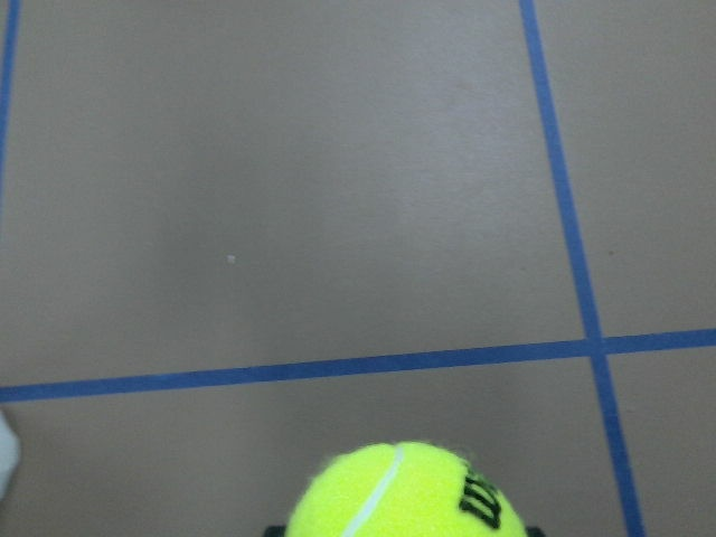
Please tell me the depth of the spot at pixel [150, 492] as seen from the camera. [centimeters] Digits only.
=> 35.5
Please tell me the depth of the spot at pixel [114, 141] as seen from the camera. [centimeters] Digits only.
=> 42.8
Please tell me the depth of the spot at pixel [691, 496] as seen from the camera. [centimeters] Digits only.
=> 31.4
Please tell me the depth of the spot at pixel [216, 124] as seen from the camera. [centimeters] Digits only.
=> 41.9
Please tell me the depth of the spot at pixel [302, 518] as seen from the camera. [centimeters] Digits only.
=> 12.4
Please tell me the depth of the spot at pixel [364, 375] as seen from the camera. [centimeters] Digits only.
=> 35.5
